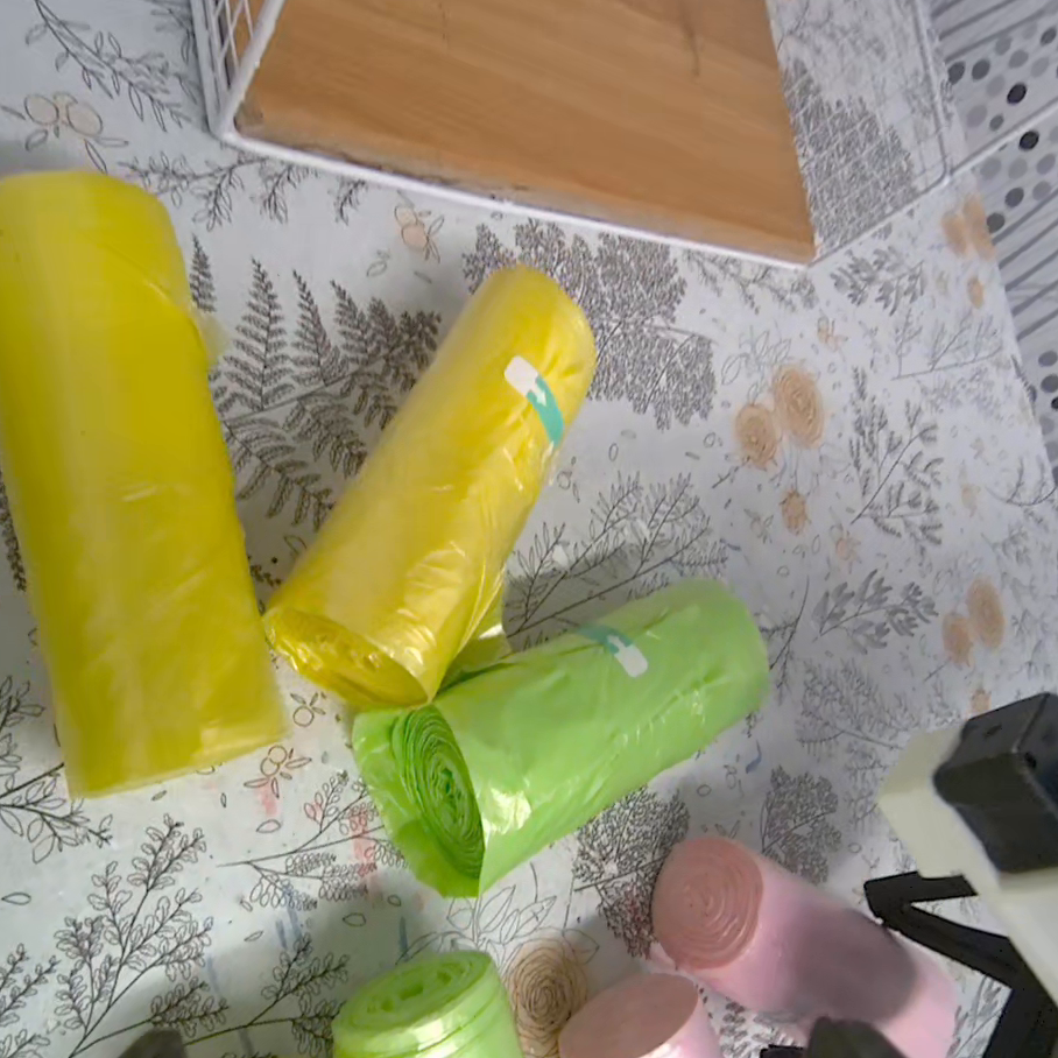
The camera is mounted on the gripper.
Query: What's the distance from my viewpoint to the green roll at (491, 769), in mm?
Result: 207 mm
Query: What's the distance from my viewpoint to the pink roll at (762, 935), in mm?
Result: 265 mm
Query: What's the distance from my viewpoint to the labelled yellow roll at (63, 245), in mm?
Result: 176 mm
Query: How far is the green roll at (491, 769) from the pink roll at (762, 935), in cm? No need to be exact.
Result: 13 cm
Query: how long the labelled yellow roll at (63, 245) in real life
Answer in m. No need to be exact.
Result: 0.13 m
